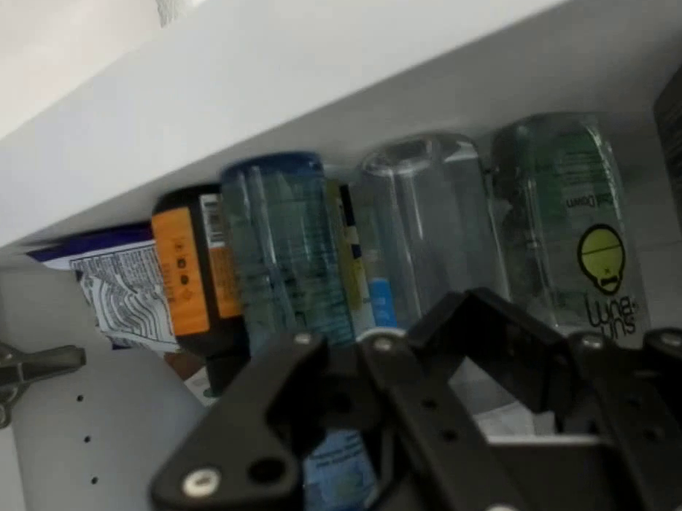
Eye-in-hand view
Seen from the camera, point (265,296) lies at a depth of 23 cm.
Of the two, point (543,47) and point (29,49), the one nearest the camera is point (543,47).
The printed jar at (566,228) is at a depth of 24 cm.
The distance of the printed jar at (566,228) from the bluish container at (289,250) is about 13 cm.
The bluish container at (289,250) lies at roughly 22 cm from the camera.
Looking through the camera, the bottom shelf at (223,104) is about 20 cm away.
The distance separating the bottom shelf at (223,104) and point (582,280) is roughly 17 cm.
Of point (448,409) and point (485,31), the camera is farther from point (485,31).
